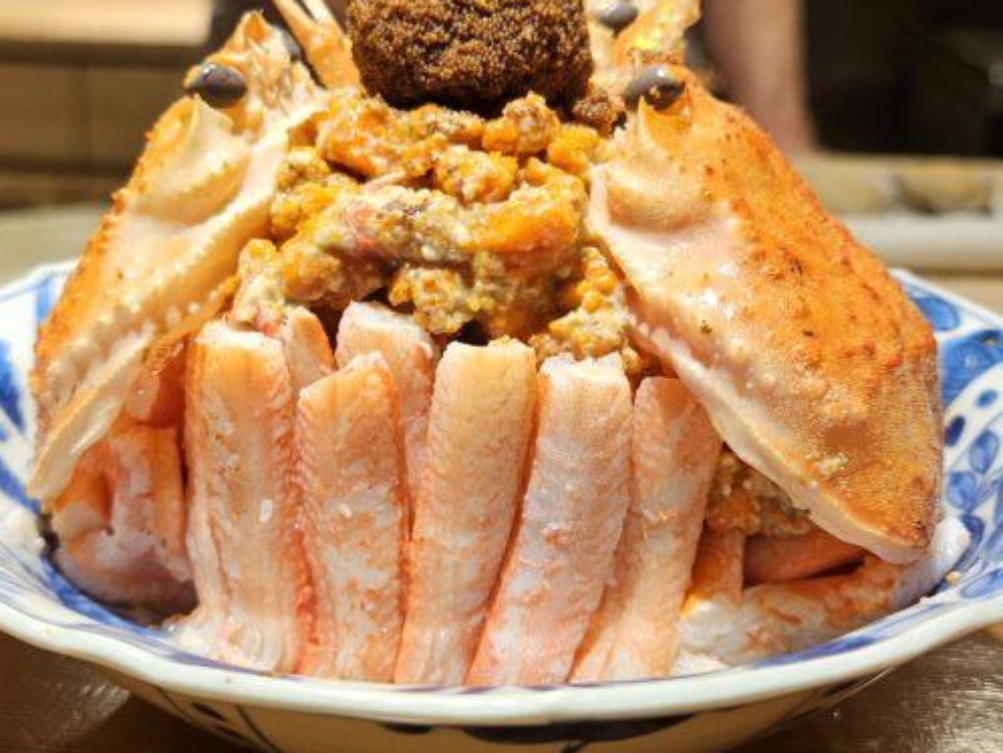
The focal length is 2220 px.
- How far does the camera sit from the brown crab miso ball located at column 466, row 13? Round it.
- 19 in
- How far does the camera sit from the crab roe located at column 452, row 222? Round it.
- 19 in
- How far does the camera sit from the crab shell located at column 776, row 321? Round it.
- 19 in
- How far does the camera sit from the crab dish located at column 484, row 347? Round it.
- 19 in
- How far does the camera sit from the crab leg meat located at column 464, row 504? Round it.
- 19 in
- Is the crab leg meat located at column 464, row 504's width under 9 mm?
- no
